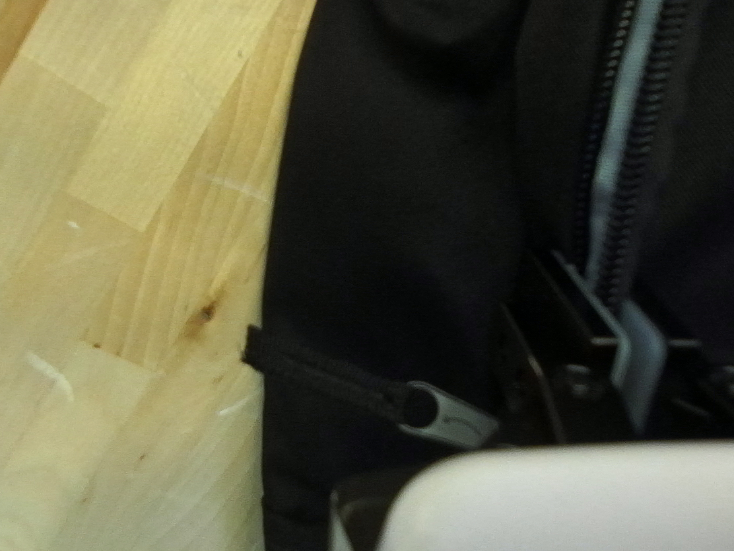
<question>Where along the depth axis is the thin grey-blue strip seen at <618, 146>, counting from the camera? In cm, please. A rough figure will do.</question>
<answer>14</answer>
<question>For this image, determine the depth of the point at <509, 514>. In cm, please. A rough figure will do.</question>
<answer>7</answer>
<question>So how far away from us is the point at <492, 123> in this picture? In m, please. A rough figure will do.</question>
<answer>0.20</answer>
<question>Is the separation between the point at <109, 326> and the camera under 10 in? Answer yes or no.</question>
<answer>Yes.</answer>
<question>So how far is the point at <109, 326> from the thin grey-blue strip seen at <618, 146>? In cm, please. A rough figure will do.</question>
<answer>16</answer>
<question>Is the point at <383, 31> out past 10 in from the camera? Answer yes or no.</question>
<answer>No.</answer>
